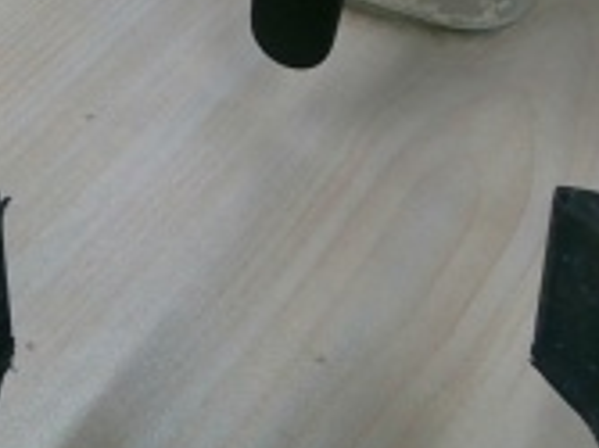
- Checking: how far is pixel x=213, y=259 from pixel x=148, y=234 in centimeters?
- 1.3 cm
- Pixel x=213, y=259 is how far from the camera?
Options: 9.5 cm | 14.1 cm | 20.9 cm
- 14.1 cm
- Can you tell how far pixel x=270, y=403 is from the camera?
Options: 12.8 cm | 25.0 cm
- 12.8 cm
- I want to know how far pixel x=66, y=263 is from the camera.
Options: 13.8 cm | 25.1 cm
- 13.8 cm
